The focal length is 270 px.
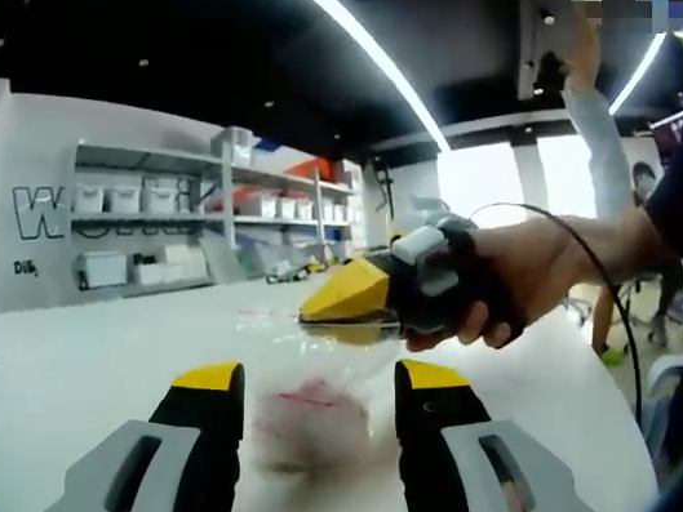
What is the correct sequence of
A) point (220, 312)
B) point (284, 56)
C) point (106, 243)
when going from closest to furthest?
point (220, 312) → point (106, 243) → point (284, 56)

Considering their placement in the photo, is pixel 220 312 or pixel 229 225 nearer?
pixel 220 312

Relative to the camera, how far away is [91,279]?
1.511 metres

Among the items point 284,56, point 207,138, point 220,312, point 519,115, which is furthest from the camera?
point 519,115

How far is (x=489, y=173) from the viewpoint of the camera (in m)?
4.651

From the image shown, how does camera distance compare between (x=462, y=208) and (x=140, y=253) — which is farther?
(x=462, y=208)

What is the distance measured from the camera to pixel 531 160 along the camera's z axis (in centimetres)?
413.2

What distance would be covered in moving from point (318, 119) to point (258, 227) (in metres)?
2.013

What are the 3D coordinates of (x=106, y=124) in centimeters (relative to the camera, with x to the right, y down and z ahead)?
(-237.6, -134.4, 176.4)

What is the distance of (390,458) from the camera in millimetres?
127

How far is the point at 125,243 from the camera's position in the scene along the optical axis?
209.1 cm

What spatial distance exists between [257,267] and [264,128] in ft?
6.840

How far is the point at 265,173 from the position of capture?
2.980 meters

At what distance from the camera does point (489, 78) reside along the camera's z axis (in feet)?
9.531

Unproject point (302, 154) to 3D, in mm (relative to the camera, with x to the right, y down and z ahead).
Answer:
(-629, -1698, 4309)

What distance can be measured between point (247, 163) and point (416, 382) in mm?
3047

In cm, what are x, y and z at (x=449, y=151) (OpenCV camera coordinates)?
(225.4, -210.3, 500.4)

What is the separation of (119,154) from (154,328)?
7.229ft

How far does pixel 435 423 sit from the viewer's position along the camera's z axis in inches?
2.57

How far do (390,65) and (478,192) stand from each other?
341.4 cm

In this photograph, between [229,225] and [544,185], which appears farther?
[544,185]

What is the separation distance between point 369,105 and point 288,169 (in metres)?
1.603

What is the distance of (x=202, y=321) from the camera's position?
487 mm
